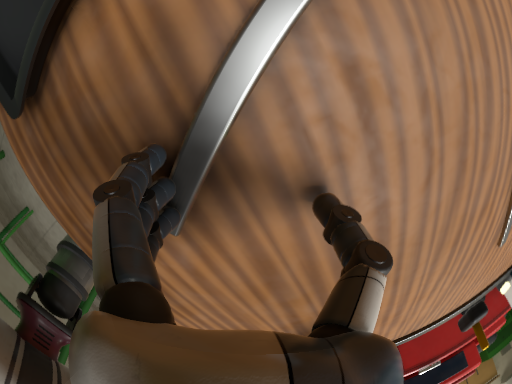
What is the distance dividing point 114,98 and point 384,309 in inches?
17.33

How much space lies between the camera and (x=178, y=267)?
0.669ft

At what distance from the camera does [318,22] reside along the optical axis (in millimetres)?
89

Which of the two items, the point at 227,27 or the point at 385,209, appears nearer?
the point at 227,27

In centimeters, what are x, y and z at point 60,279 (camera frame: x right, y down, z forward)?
(-46.2, 20.7, 30.1)

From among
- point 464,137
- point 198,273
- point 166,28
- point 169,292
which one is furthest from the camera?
point 169,292

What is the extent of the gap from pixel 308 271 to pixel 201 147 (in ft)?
0.524

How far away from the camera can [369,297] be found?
0.063 m

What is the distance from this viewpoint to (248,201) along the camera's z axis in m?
0.155

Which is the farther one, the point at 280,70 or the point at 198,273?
the point at 198,273

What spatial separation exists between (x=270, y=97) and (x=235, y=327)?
329 millimetres

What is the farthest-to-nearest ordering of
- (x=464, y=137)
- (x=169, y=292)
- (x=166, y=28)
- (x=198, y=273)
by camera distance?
(x=169, y=292) > (x=198, y=273) > (x=464, y=137) > (x=166, y=28)

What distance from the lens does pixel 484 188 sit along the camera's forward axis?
0.449 ft

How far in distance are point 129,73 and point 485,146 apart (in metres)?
0.321

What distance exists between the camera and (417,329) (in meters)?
0.377

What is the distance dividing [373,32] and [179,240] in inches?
8.86

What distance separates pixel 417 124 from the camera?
0.377ft

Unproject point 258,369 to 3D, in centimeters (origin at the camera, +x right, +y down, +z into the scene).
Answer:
(0.0, 2.7, 2.3)

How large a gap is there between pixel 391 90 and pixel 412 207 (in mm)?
109

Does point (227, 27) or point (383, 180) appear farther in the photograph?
point (383, 180)

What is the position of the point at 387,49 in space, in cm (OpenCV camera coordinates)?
(8.4, -9.1, 9.1)

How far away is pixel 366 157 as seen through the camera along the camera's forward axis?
0.132 meters

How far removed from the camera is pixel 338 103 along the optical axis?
0.376ft
